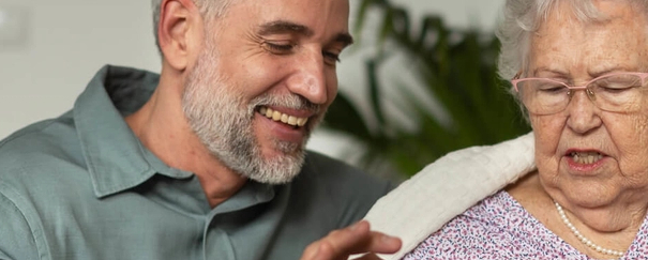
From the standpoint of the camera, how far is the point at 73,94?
11.0 feet

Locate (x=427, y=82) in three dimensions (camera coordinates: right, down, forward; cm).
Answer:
(27, -12, 285)

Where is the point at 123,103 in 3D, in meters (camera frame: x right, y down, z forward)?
(-0.37, -0.05, 2.02)

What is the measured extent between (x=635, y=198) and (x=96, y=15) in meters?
2.15

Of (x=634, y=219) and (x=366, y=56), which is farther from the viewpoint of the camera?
(x=366, y=56)

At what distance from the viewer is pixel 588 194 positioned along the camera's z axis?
153cm

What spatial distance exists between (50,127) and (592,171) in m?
0.87

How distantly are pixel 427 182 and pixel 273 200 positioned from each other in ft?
1.06

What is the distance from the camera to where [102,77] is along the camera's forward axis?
1899mm

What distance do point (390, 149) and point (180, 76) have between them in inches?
45.2

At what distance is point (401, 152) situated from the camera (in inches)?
112

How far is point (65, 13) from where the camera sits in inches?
132

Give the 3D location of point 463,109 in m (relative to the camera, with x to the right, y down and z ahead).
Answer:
(0.35, -0.05, 2.73)

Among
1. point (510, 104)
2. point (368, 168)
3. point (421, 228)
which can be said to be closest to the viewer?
point (421, 228)

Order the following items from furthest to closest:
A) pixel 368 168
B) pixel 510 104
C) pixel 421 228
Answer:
1. pixel 368 168
2. pixel 510 104
3. pixel 421 228

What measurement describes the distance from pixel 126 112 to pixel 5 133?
4.79 feet

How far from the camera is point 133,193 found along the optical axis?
1.70m

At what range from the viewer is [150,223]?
1677 mm

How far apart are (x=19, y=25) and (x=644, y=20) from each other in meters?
2.28

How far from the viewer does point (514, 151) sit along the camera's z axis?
1.65m

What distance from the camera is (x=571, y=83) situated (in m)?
1.49

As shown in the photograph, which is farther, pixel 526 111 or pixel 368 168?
pixel 368 168

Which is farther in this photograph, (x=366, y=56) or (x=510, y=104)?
(x=366, y=56)
